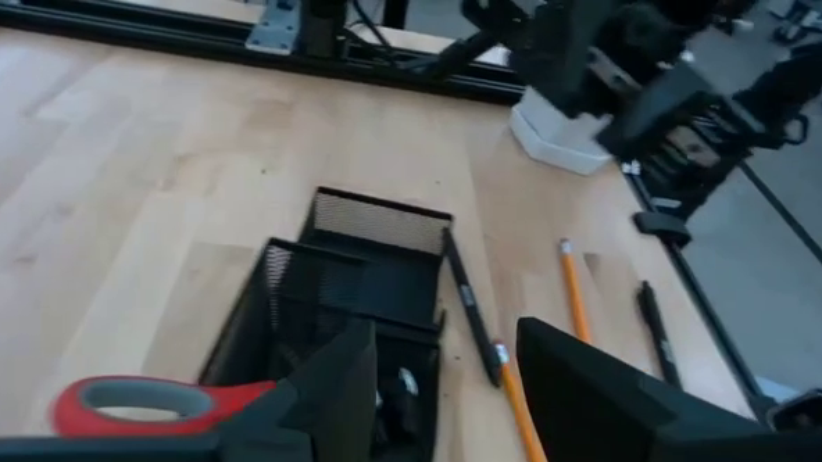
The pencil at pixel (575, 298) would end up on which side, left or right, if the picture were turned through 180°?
left
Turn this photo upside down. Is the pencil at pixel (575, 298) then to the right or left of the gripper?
left
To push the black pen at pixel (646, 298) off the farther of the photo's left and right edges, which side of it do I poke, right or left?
right
